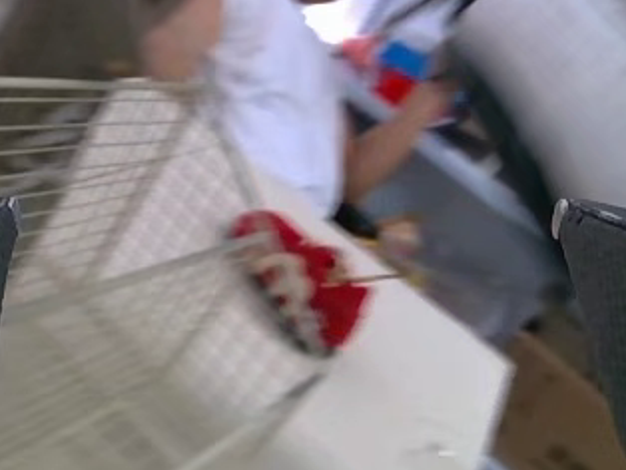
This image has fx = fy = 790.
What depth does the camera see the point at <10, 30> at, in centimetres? 29.8
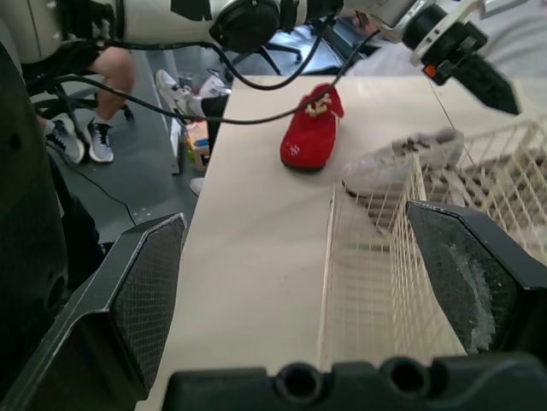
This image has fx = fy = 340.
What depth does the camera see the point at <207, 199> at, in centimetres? 43.7
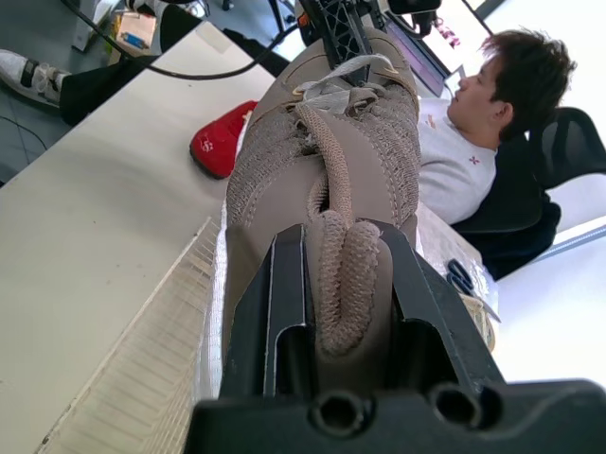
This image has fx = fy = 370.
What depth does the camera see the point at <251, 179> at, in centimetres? 12.2
